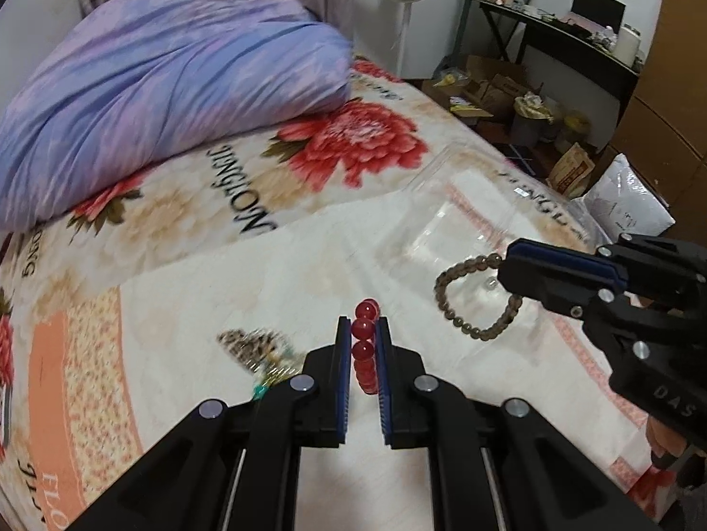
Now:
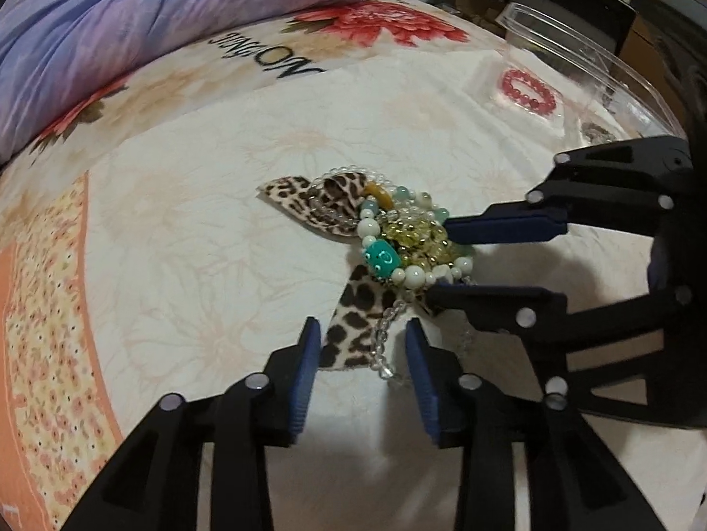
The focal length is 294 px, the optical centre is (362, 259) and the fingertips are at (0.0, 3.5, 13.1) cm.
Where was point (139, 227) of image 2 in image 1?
[153, 343]
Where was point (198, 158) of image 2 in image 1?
[186, 303]
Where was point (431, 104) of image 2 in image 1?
[337, 270]
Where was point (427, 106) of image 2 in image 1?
[333, 273]
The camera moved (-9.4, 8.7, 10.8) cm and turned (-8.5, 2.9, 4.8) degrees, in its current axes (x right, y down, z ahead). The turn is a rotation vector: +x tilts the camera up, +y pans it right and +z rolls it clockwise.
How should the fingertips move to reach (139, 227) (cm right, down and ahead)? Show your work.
In image 1: (153, 343)
Lens distortion: too large to triangulate
Estimated depth ≈ 13.0 cm
Right of the camera ≈ -12.6 cm
Down from the camera ≈ -1.8 cm
Offset = (right, down, depth) − fingertips = (-12.6, -1.8, 13.0) − (0.0, 3.5, 13.1) = (-12.6, -5.3, -0.1) cm
Would the fingertips close on that exact spot? no
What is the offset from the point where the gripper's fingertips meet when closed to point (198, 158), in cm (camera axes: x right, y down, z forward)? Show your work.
In image 1: (186, 303)
Lens distortion: too large to triangulate
Estimated depth ≈ 15.6 cm
Right of the camera ≈ -10.2 cm
Down from the camera ≈ -6.3 cm
Offset = (right, down, depth) − fingertips = (-10.2, -6.3, 15.6) − (0.0, 3.5, 13.1) = (-10.2, -9.8, 2.5) cm
Would the fingertips close on that exact spot? no
